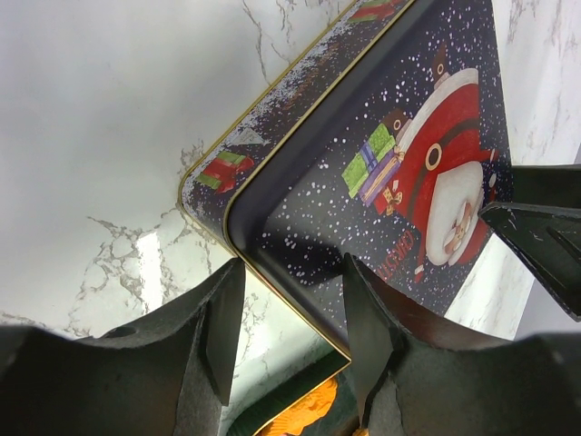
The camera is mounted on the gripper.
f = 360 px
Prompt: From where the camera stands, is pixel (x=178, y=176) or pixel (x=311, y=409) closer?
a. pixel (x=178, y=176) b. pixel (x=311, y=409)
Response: a. pixel (x=178, y=176)

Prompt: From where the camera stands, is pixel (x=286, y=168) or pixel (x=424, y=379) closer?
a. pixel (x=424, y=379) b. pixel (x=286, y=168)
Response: a. pixel (x=424, y=379)

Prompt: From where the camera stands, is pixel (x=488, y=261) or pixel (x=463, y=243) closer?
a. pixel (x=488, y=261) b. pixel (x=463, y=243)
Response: b. pixel (x=463, y=243)

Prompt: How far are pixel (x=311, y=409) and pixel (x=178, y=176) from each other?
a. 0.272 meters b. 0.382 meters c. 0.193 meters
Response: c. 0.193 meters

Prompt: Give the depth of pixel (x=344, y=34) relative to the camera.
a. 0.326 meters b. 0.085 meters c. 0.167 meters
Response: c. 0.167 meters

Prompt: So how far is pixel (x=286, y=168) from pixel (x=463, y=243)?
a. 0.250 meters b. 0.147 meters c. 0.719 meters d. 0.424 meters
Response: b. 0.147 meters

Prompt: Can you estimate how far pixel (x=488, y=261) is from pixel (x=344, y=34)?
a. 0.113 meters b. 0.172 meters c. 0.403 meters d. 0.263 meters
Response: c. 0.403 meters

